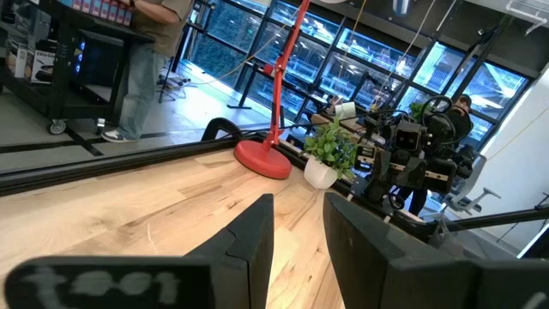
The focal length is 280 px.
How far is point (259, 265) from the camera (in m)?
0.066
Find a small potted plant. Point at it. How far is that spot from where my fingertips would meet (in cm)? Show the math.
Where the fingertips would meet: at (302, 206), depth ≈ 11.0 cm
Small potted plant: at (330, 148), depth ≈ 64.8 cm
Ahead = object depth − fingertip depth = 64.8 − 11.0 = 53.8 cm
Right of the fingertips ≈ 11.6 cm
Down from the fingertips ≈ -3.9 cm
Total distance = √(ahead² + right² + down²) = √(53.8² + 11.6² + (-3.9)²) = 55.2 cm
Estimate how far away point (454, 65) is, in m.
4.115
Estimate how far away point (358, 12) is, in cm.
422.3
